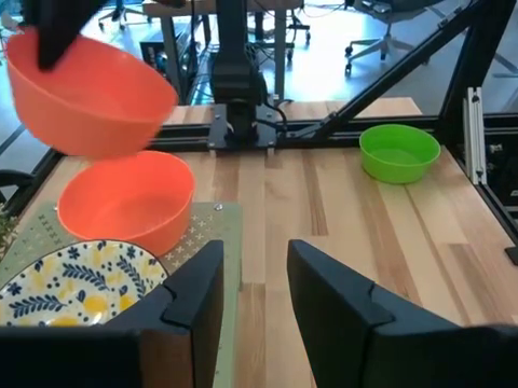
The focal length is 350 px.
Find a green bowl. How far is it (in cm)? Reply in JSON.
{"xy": [399, 149], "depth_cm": 60.4}
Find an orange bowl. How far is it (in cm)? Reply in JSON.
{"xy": [123, 101], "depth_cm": 29.3}
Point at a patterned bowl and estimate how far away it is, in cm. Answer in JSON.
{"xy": [87, 280], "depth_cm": 25.3}
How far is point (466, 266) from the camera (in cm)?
42.6
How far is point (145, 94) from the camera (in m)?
0.285
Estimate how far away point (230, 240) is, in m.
0.314
